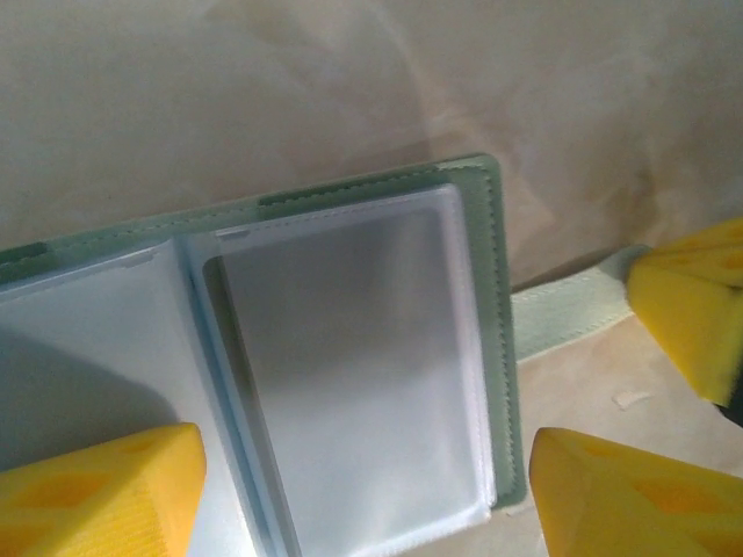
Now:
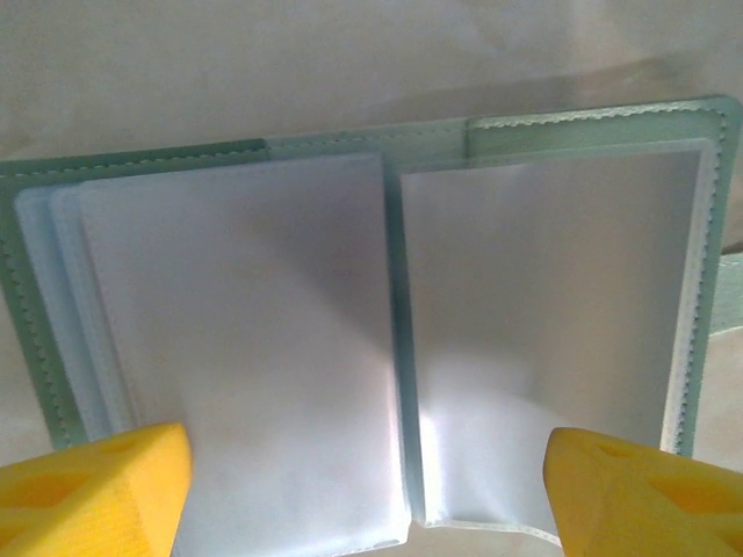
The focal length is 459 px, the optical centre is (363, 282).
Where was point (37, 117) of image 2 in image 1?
out of view
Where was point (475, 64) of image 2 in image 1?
[283, 103]
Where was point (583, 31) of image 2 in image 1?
[389, 72]
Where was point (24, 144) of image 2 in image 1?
out of view
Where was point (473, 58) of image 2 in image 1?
[281, 97]
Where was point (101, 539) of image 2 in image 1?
on the gripper
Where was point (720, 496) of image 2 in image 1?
on the gripper
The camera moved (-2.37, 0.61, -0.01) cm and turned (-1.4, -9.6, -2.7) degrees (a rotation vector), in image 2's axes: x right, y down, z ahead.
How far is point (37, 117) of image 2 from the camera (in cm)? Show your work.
Match in image 1: out of view, so can't triangulate
Depth by eye ≈ 9.6 cm
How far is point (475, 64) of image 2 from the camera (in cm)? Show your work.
Match in image 1: (283, 103)
Lens distortion: small
With the camera's turn undone = (283, 103) rotated by (1.4, 9.6, 2.7) degrees = (369, 91)
Shift in x = 369 - 475 = -106 px
Pixels from centre = 369 - 363 = 6 px
Depth = (focal length × move right - pixels from centre × move ahead) / shift = (459 × (-2.37) - 6 × (-0.01)) / (-106) = (-1087.83 - (-0.06)) / (-106) = -1087.77 / (-106) = 10.3 cm
